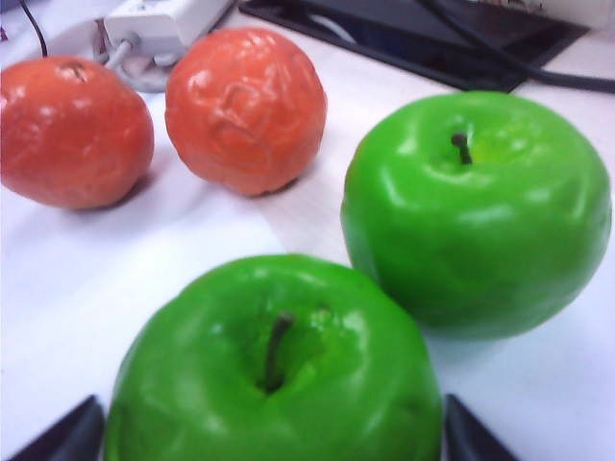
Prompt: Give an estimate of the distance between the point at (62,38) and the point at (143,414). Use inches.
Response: 13.5

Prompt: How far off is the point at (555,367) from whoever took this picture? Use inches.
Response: 5.8

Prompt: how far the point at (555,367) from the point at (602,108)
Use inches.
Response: 6.2

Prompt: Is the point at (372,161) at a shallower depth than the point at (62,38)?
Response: Yes

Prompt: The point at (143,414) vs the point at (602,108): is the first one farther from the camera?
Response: No

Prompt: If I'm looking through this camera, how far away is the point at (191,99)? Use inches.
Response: 7.2

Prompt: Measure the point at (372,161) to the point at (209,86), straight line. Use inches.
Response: 3.4

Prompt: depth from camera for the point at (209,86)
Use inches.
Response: 7.1

